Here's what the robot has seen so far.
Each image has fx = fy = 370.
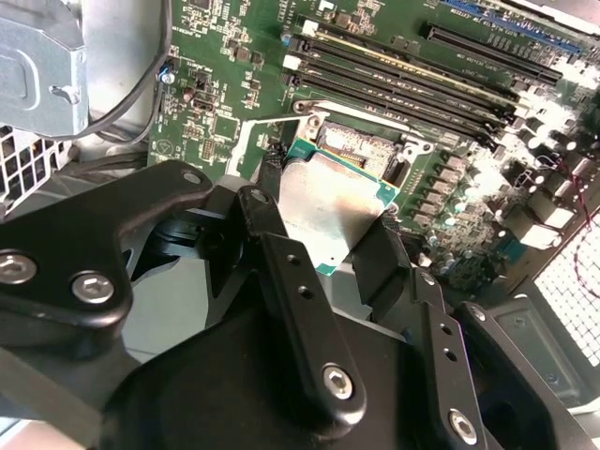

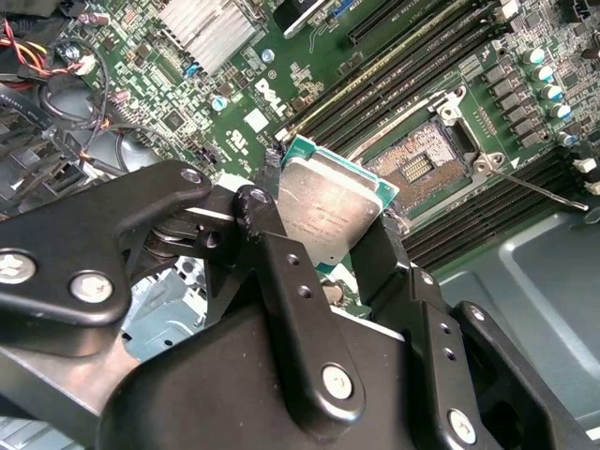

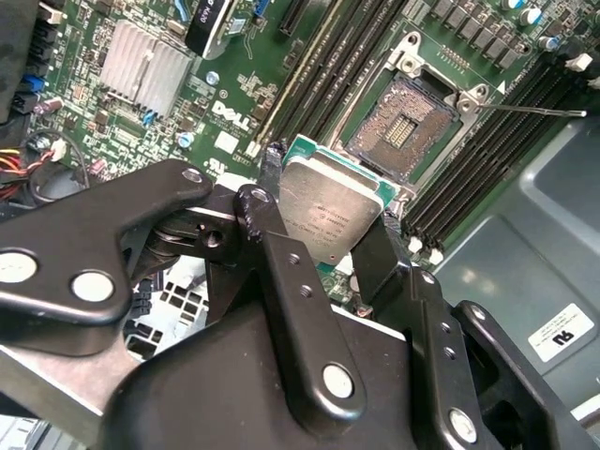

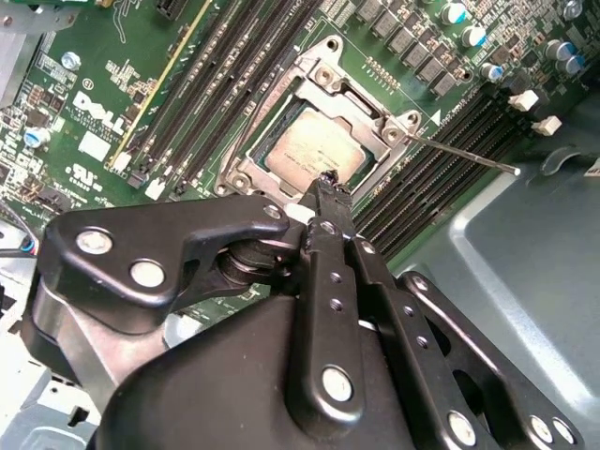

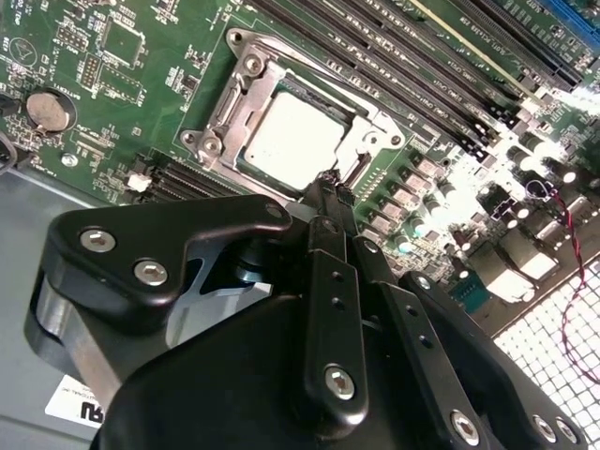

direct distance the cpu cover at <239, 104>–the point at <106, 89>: 6.8 cm
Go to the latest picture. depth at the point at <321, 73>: 17.8 cm
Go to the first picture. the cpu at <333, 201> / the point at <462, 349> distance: 7.1 cm
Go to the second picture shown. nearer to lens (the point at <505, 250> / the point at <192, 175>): the point at <192, 175>
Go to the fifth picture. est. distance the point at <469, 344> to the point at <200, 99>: 16.0 cm
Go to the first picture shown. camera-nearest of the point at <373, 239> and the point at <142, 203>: the point at <142, 203>
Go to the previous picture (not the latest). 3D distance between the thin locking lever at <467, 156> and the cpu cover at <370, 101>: 5.5 cm
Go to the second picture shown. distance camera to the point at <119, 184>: 9.0 cm
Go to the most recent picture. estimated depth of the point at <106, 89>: 18.3 cm
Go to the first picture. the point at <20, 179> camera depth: 23.2 cm
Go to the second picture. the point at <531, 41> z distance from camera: 22.1 cm
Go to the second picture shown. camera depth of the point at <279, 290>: 7.8 cm
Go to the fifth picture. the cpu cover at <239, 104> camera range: 18.1 cm
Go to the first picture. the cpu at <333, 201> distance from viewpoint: 14.3 cm
